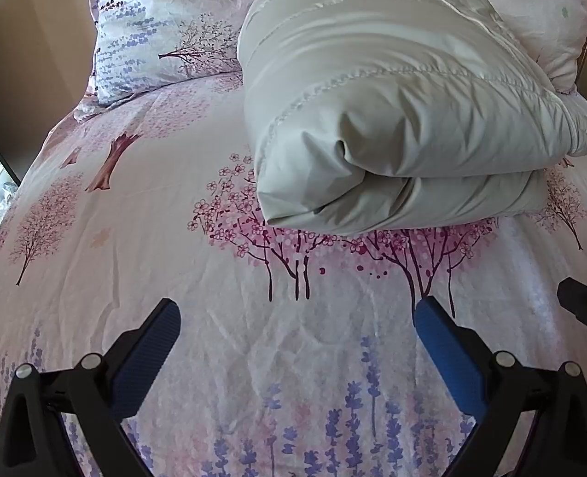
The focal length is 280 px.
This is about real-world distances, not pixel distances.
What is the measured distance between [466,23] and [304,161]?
0.474ft

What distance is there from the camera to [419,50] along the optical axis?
3.82 inches

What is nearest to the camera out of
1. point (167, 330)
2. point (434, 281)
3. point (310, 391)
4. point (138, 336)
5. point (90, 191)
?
point (138, 336)

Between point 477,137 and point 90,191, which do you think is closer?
point 477,137

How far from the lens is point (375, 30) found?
0.345 ft

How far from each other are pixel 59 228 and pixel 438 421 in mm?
354

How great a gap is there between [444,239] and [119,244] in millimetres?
254

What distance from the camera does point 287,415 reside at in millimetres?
131

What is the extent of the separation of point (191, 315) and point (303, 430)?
9.7 cm

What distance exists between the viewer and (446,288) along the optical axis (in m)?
0.164

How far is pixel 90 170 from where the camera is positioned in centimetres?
26.2

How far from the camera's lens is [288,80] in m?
0.110

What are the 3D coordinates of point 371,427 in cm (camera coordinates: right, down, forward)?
(4.1, 10.2, 12.3)

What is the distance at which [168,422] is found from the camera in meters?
0.127

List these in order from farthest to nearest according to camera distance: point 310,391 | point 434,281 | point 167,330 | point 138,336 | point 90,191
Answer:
point 90,191, point 434,281, point 310,391, point 167,330, point 138,336

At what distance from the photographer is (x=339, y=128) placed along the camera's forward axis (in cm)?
9.3

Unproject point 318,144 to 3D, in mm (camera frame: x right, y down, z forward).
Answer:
(9, -34, 98)

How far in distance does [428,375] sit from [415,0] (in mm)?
235

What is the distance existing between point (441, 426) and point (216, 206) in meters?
0.218

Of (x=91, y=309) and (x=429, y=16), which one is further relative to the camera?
(x=91, y=309)

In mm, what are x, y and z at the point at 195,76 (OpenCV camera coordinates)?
(-148, -240, 354)

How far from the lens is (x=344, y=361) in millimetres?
146
